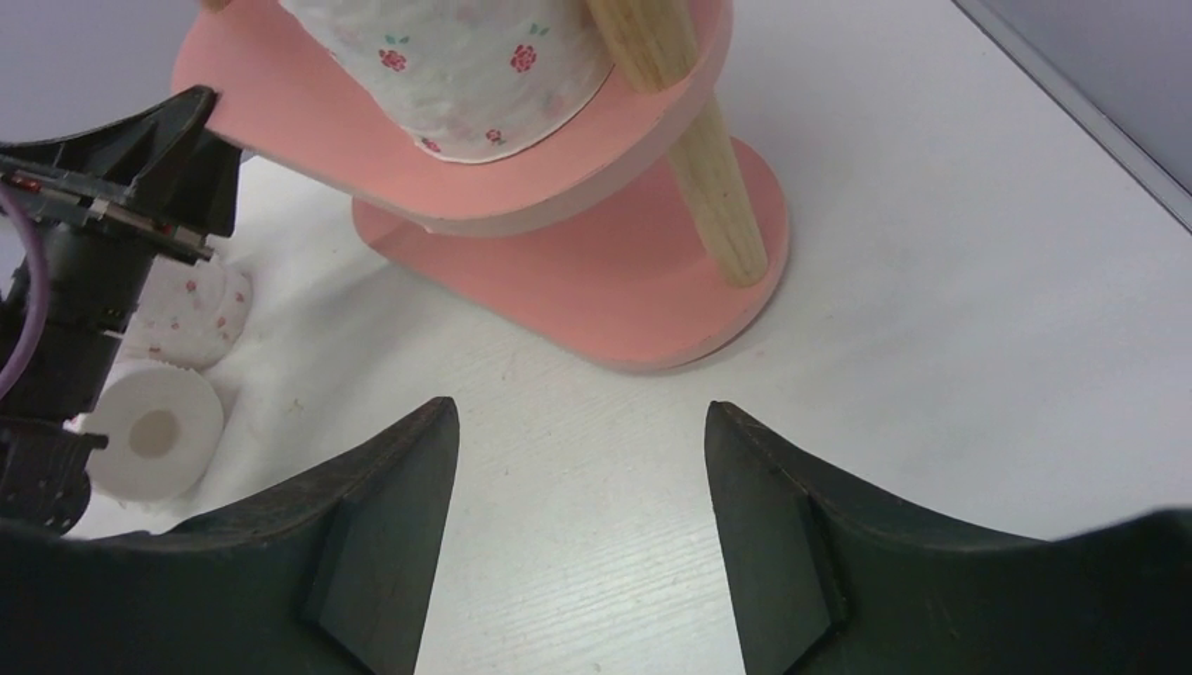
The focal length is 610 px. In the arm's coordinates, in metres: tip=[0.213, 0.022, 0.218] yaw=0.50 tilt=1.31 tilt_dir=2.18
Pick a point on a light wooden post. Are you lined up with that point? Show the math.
Light wooden post: pixel (697, 153)
Going straight down, the gripper lands at: (739, 521)
Gap right in the image: about 0.021 m (measured parallel to the ground, though from here the point appears left of the landing spot)
Gap up in the image: about 0.135 m
Image right, in the arm's axes = (cos(yaw), sin(yaw)) = (cos(0.50), sin(0.50)) = (0.878, 0.479)
Image up, in the arm's axes = (-sin(yaw), cos(yaw)) = (-0.479, 0.878)
Move = gap right * image right + gap up * image up = 0.021 * (0.878, 0.479) + 0.135 * (-0.479, 0.878) = (-0.046, 0.129) m
New position = tip + move = (0.213, 0.022) + (-0.046, 0.129) = (0.167, 0.151) m
Distance to move = sqrt((-0.046)^2 + 0.129^2) = 0.137 m
Lined up (within 0.02 m)? 0.137 >= 0.02, so no
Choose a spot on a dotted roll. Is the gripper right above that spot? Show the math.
Dotted roll: pixel (450, 69)
Going straight down, the gripper lands at: (739, 521)
Gap right in the image: about -0.042 m
Gap up in the image: about 0.119 m
Image right, in the arm's axes = (cos(yaw), sin(yaw)) = (cos(0.50), sin(0.50)) = (0.878, 0.479)
Image up, in the arm's axes = (-sin(yaw), cos(yaw)) = (-0.479, 0.878)
Move = gap right * image right + gap up * image up = -0.042 * (0.878, 0.479) + 0.119 * (-0.479, 0.878) = (-0.094, 0.084) m
New position = tip + move = (0.213, 0.022) + (-0.094, 0.084) = (0.119, 0.106) m
Distance to move = sqrt((-0.094)^2 + 0.084^2) = 0.126 m
Lined up (within 0.02 m)? 0.126 >= 0.02, so no
